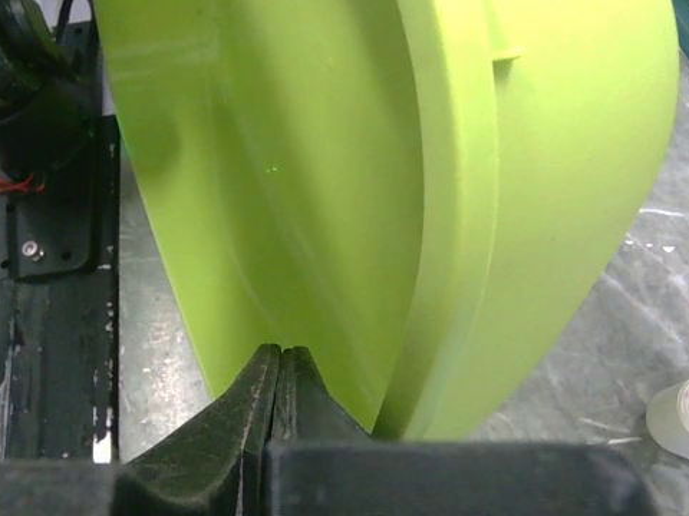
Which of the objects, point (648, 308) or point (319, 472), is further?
point (648, 308)

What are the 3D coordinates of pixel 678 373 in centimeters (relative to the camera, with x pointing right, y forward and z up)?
(17.5, 33.5, -6.1)

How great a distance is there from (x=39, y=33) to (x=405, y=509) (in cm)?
35.3

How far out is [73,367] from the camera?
1.156 feet

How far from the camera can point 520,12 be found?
0.321 ft

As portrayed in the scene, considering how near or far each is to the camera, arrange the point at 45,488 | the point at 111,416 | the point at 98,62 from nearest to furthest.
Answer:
the point at 45,488
the point at 111,416
the point at 98,62

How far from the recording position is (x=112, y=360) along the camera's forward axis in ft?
1.16

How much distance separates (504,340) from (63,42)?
1.435 feet

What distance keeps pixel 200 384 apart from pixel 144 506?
32.2cm

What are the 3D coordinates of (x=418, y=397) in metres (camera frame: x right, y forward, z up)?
(0.012, 0.105, -0.024)

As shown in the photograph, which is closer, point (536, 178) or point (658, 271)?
point (536, 178)

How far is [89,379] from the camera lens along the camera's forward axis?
0.35m

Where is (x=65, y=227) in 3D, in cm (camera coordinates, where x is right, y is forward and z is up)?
(-17.7, 38.3, 1.9)

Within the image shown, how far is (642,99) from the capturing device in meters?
0.12

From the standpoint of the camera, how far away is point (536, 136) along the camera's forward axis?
10.3 centimetres

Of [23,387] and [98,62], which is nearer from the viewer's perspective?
[23,387]

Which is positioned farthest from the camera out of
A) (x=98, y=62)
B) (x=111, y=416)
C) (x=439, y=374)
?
(x=98, y=62)

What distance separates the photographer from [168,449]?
0.08 meters

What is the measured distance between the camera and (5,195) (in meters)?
0.40

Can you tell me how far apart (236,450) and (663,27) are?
0.344ft

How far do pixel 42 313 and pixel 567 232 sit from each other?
1.109 ft

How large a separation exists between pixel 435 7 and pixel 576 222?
0.06 meters

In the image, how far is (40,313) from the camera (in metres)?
0.37
